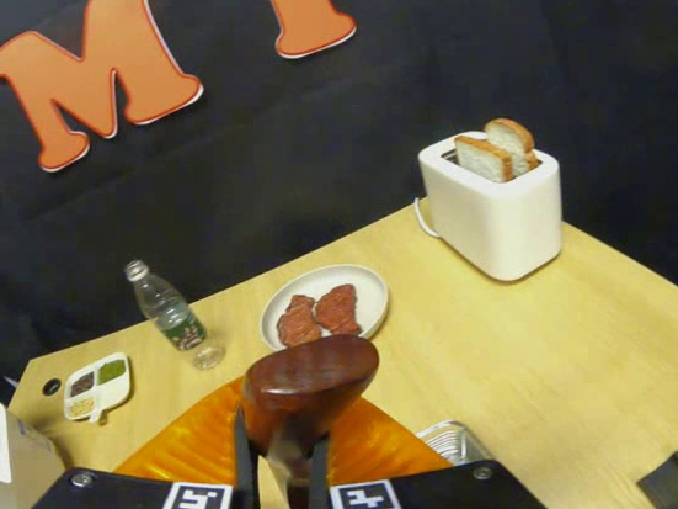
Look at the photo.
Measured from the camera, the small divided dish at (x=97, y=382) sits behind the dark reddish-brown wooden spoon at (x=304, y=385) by 20.4 inches.
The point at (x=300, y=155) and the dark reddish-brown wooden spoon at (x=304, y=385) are 28.2 inches apart.
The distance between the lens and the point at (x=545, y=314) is 17.9 inches.
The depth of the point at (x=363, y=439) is 4.1 inches.
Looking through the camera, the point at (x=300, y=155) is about 29.8 inches away.
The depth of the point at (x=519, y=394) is 15.0 inches.
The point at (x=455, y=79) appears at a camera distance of 29.9 inches.
